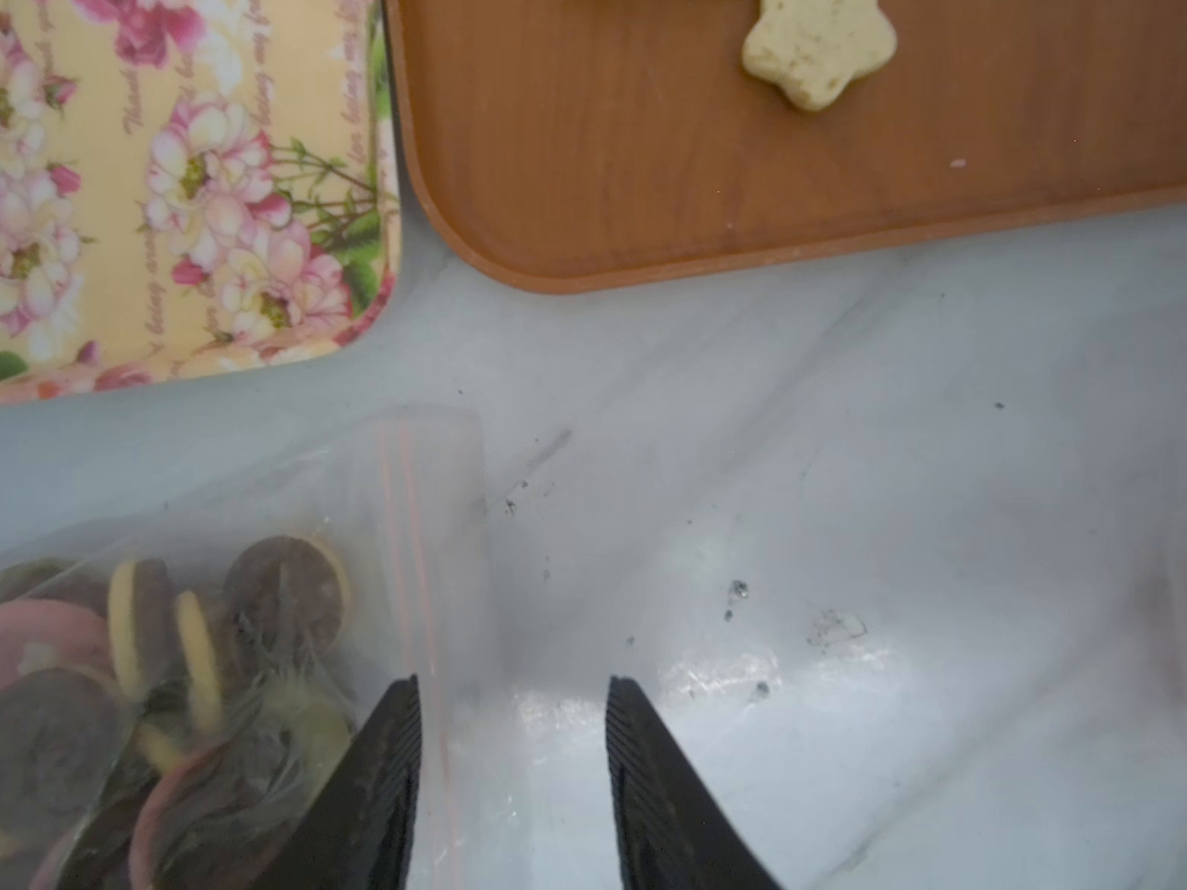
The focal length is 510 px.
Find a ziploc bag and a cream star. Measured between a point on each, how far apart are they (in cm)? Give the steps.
Ziploc bag: at (104, 716), depth ≈ 10.9 cm
Cream star: at (821, 40), depth ≈ 11.3 cm
Offset in the image plane ≈ 20.7 cm
Depth offset = 11.3 - 10.9 = 0.4 cm
Straight-line distance = √(offset in the image plane² + depth offset²) = √(20.7² + 0.4²) = 20.7 cm
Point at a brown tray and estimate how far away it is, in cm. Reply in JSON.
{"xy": [607, 161], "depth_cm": 12.4}
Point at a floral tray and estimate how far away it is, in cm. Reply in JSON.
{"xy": [94, 164], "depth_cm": 13.3}
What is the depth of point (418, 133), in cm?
12.4
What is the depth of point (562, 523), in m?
0.128
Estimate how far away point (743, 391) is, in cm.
12.4
